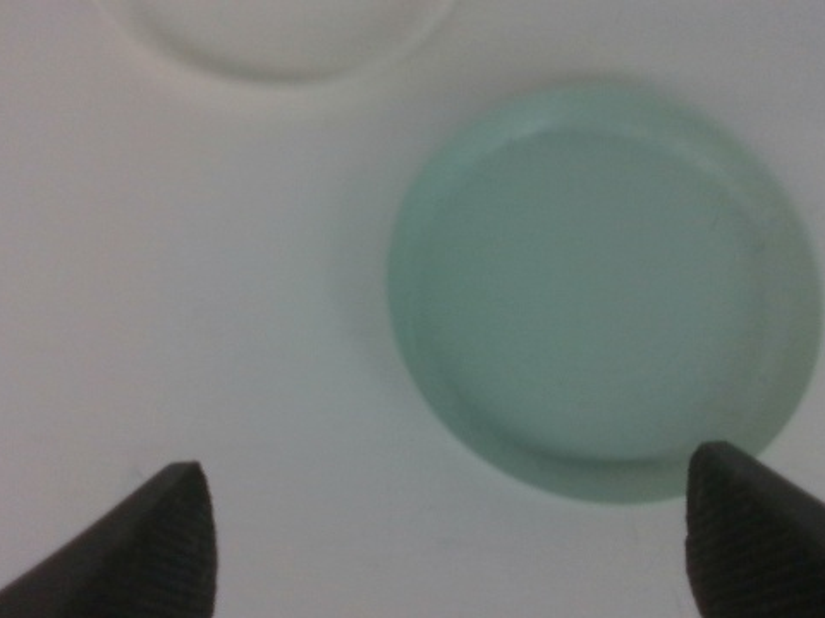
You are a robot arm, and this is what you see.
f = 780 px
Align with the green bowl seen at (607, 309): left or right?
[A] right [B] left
[A]
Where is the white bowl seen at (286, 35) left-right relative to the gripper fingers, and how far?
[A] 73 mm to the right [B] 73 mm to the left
[B]
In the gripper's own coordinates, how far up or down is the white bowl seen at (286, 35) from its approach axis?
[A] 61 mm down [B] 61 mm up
[B]
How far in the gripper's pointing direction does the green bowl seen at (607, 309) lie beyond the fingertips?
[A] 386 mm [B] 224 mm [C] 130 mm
[B]
